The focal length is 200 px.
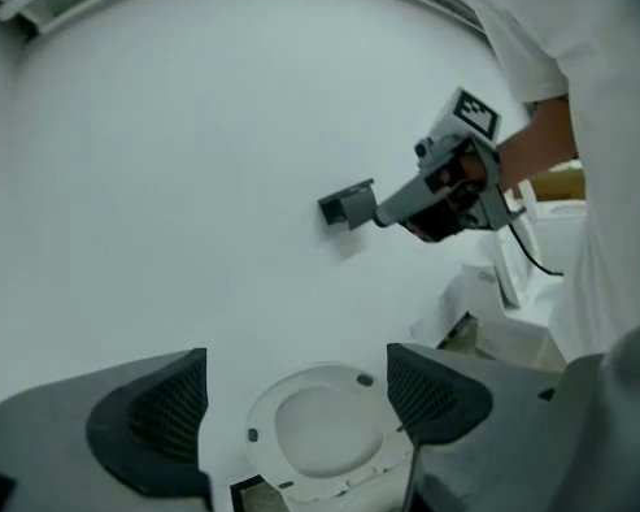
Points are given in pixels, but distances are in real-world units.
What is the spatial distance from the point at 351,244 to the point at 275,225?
0.289 metres

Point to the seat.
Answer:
[318, 432]

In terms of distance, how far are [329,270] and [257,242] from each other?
26.9 cm

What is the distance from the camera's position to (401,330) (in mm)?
873

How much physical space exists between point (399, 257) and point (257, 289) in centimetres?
60.0

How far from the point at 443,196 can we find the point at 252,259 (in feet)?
1.754

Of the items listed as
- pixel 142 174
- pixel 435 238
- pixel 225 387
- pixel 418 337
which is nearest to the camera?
pixel 435 238

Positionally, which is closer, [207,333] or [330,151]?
[207,333]

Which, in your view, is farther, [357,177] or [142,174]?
[357,177]

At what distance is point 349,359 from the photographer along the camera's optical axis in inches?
29.84

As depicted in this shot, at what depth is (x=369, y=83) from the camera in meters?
0.744

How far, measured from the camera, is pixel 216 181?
1.740 feet

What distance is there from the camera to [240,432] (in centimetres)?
58.3

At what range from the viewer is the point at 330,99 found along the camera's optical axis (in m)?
0.669

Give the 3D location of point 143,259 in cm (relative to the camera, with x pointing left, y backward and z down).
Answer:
(52.6, -45.3, 1.1)

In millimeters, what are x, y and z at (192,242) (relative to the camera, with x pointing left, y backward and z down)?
(379, -514, -41)

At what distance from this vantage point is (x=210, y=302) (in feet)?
1.779

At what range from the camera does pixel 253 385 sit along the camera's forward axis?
60.3cm
